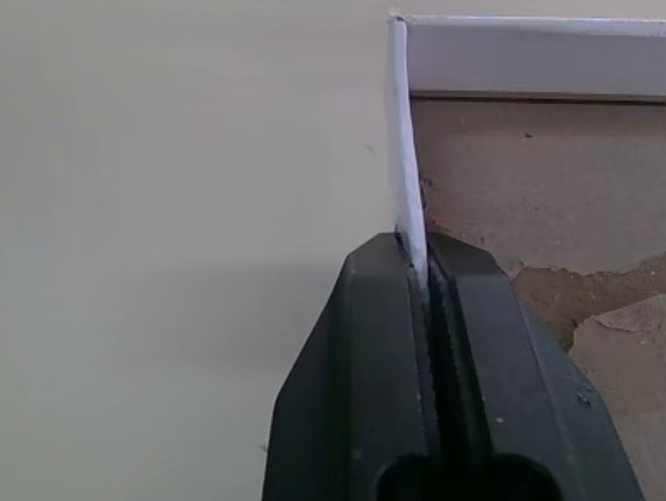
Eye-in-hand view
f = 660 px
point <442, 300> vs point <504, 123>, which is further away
Point <504, 123>
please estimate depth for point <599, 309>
About 10.2 cm
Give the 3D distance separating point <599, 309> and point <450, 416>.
About 4.9 cm
